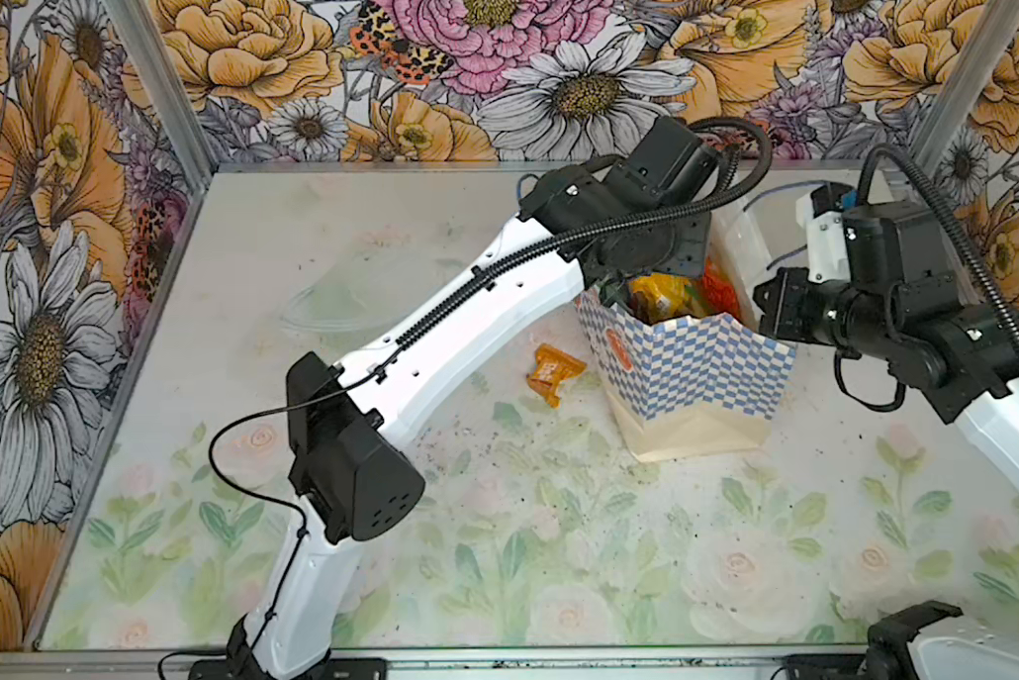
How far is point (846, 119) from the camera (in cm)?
121.5
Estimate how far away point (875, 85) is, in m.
1.162
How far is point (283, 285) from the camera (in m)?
1.076
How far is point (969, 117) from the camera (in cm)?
115.6
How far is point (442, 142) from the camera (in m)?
1.234
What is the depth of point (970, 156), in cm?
115.3
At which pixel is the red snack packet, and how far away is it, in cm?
(718, 292), 91.8 cm
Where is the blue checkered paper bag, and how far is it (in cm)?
(696, 386), 83.1 cm
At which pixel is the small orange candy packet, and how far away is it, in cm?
(553, 366), 97.9 cm
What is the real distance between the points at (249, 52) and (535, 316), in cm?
75.7
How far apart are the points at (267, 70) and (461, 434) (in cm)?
60.8
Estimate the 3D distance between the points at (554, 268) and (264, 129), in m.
0.836
